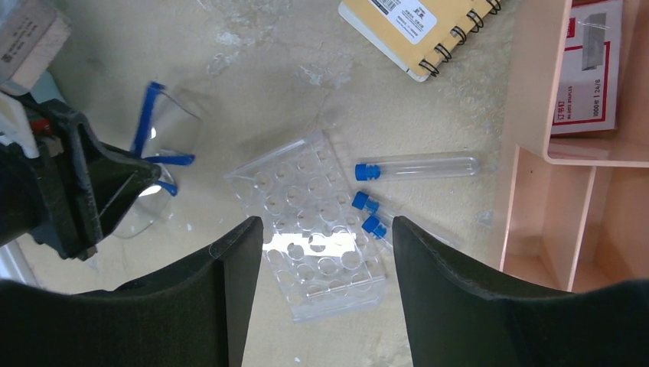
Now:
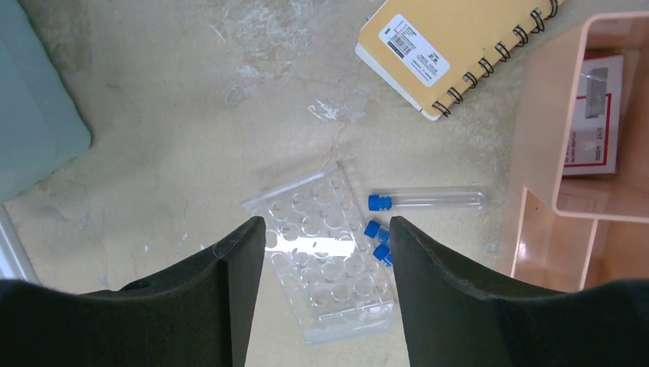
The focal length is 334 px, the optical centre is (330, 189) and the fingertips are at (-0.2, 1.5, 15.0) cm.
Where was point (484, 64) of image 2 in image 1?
[473, 17]
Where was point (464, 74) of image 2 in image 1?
[451, 28]
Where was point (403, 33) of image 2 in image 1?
out of view
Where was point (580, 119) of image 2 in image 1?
[576, 71]
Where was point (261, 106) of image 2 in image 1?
[243, 75]
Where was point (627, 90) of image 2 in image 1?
[628, 38]
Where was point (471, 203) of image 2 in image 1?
[463, 170]
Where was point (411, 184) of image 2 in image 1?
[400, 151]
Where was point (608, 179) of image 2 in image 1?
[607, 136]
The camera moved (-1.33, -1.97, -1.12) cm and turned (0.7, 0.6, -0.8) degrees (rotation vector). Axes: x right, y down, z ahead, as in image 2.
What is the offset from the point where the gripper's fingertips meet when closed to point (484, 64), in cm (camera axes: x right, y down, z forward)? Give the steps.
In image 1: (473, 17)
Lens distortion: small
With the camera's turn undone = (473, 17) rotated by (-0.7, -0.6, 0.8) degrees = (470, 25)
Parallax in y = 25 − 64 = -39 px
Pixels from centre = 25 − 189 = -164 px
Depth = (focal length × move down − pixels from centre × move ahead) ÷ parallax = (334 × (-1.97) − (-164) × (-1.12)) ÷ (-39) = (-657.98 − 183.68) ÷ (-39) = -841.66 ÷ (-39) = 21.6 cm
Right of the camera = (x − centre x) × depth ÷ focal length = (484 − 330) × 21.6 ÷ 334 = 10.0 cm
Down from the camera = (y − centre y) × depth ÷ focal length = (64 − 189) × 21.6 ÷ 334 = -8.1 cm
Offset = (right, down, depth) − fingertips = (10.0, -8.1, 21.6) − (-0.2, 1.5, 15.0) = (10.2, -9.6, 6.6) cm
Between the fingers? no
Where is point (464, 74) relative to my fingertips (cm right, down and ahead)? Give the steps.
In image 1: (451, 28)
Lens distortion: small
With the camera's turn undone = (451, 28) rotated by (-0.7, -0.6, 0.8) degrees = (449, 35)
Parallax in y = 35 − 74 = -39 px
Pixels from centre = 35 − 189 = -154 px
Depth = (focal length × move down − pixels from centre × move ahead) ÷ parallax = (334 × (-1.97) − (-154) × (-1.12)) ÷ (-39) = (-657.98 − 172.48) ÷ (-39) = -830.46 ÷ (-39) = 21.3 cm
Right of the camera = (x − centre x) × depth ÷ focal length = (464 − 330) × 21.3 ÷ 334 = 8.5 cm
Down from the camera = (y − centre y) × depth ÷ focal length = (74 − 189) × 21.3 ÷ 334 = -7.3 cm
Offset = (right, down, depth) − fingertips = (8.5, -7.3, 21.3) − (-0.2, 1.5, 15.0) = (8.7, -8.8, 6.3) cm
Between the fingers? no
